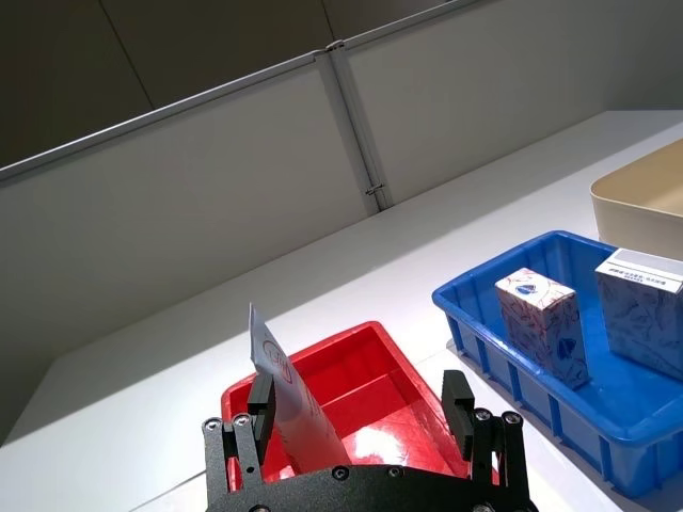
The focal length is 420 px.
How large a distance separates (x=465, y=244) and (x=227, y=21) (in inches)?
79.27

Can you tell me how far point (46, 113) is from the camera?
201.8cm

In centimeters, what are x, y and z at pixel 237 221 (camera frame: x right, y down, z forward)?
(-21.9, -6.0, 87.4)

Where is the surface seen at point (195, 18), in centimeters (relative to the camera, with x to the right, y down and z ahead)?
(-73.5, -115.9, 208.2)

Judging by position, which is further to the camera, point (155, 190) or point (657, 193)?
point (155, 190)

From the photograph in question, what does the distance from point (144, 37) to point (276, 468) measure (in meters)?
2.250

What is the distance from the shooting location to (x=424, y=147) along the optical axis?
95.5cm

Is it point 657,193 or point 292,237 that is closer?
point 657,193

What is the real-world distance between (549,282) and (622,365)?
0.111 metres

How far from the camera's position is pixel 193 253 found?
86.7 cm

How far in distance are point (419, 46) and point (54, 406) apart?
0.950 metres

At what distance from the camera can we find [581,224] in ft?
2.063

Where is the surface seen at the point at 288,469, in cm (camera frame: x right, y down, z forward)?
(-5.2, 21.2, 40.4)

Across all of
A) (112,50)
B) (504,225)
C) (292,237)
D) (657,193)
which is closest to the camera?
(657,193)

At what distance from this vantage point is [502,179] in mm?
892

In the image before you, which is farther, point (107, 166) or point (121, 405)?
point (107, 166)

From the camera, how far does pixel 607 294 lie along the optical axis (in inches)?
14.07

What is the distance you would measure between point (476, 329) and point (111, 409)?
0.537 meters

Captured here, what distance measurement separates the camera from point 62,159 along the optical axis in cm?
74.2

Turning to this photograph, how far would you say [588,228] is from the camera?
2.002 feet

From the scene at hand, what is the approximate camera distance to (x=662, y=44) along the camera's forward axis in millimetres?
1064

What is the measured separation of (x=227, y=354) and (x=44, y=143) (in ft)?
6.702

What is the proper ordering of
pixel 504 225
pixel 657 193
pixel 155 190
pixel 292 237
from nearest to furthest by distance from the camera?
pixel 657 193 < pixel 504 225 < pixel 155 190 < pixel 292 237
